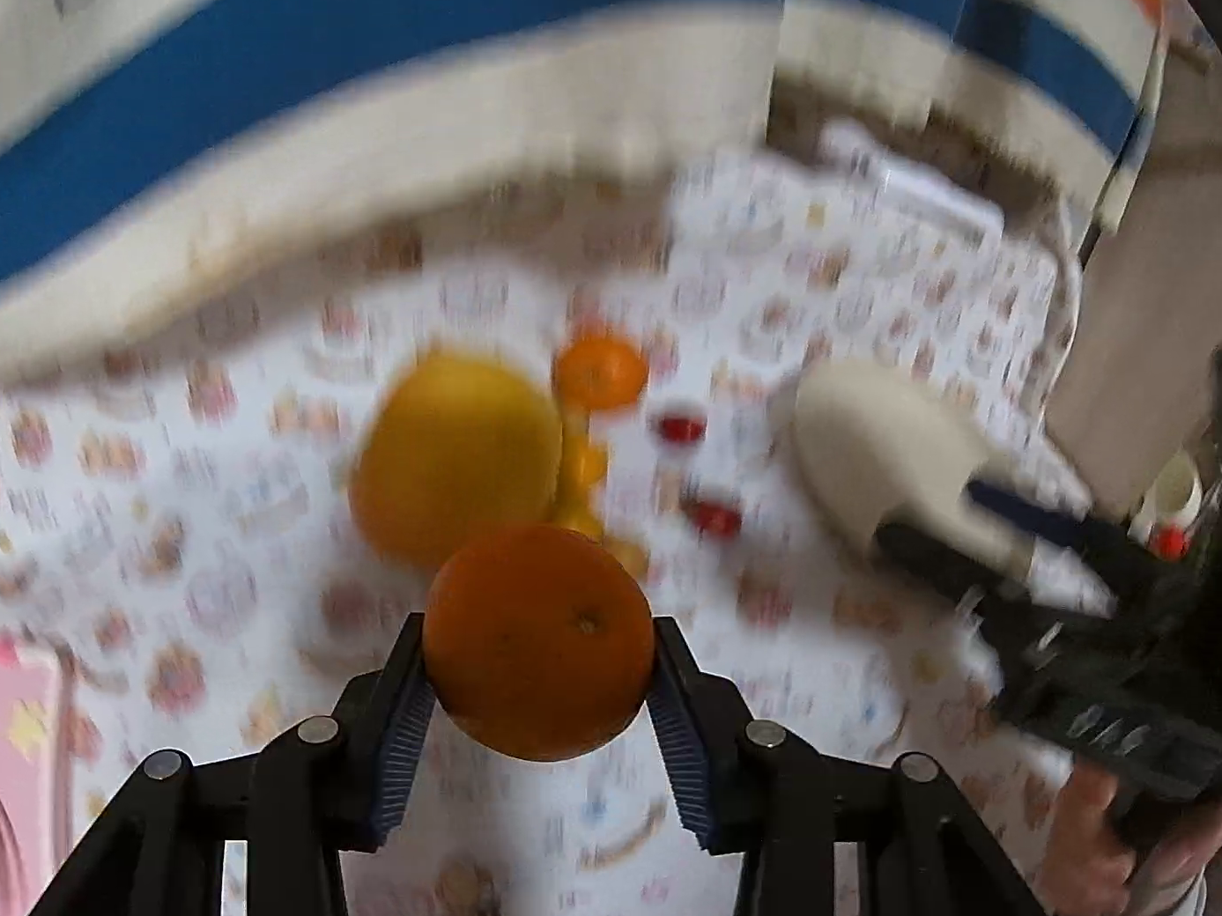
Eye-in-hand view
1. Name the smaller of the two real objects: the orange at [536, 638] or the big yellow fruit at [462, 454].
The orange.
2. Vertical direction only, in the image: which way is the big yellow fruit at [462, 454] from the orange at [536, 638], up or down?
Up.
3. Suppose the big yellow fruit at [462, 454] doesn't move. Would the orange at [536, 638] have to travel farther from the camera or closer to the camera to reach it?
Farther.
